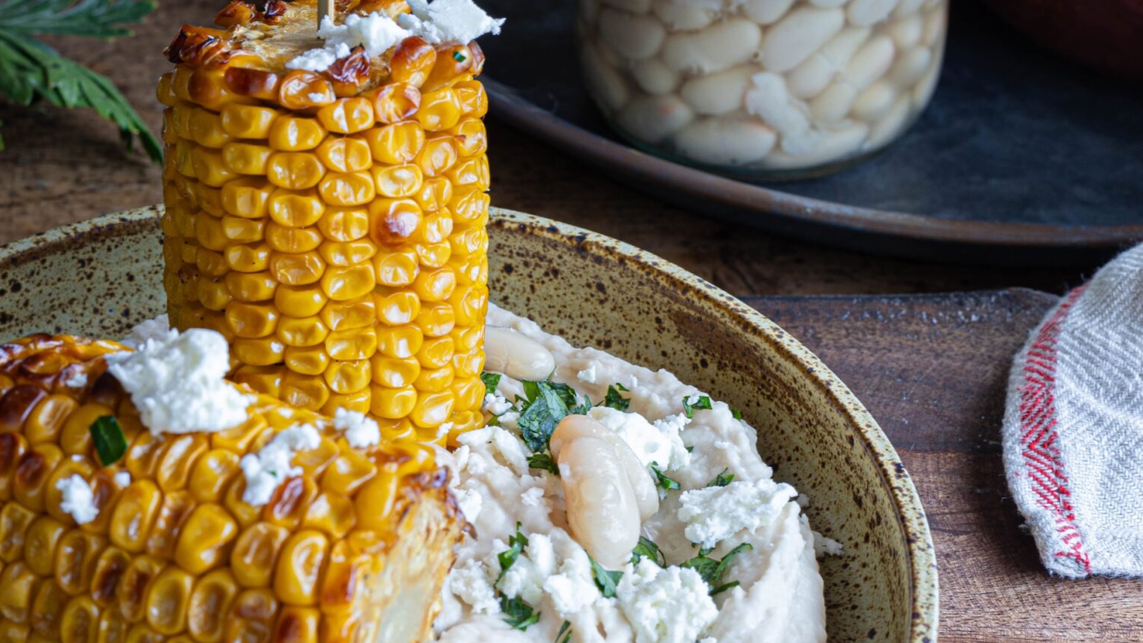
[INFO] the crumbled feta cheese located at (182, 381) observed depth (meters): 0.42
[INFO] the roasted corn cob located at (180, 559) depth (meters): 0.42
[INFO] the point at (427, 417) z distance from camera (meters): 0.47
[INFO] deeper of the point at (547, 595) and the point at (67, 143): point at (67, 143)
